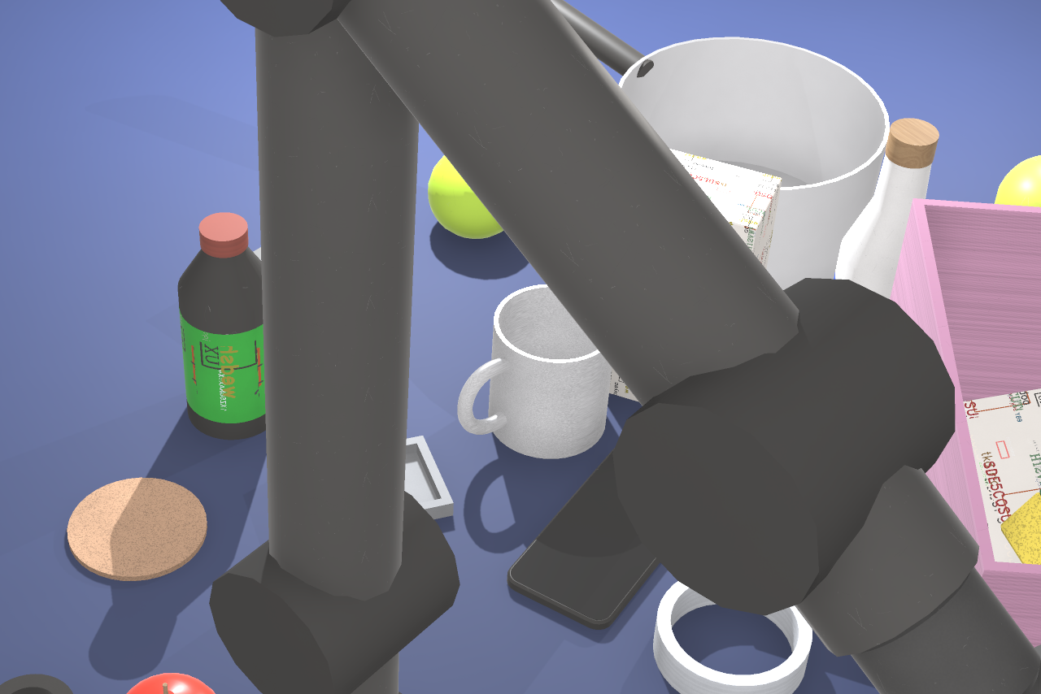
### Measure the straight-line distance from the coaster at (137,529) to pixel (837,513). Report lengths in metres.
0.663

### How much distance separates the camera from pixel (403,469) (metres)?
0.881

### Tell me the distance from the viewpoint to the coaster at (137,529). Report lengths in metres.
1.189

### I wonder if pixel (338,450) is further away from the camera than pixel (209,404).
No

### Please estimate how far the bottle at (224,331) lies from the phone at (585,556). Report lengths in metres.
0.267

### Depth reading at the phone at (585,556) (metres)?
1.186

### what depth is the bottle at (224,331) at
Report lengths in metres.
1.200

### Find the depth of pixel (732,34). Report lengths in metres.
1.688

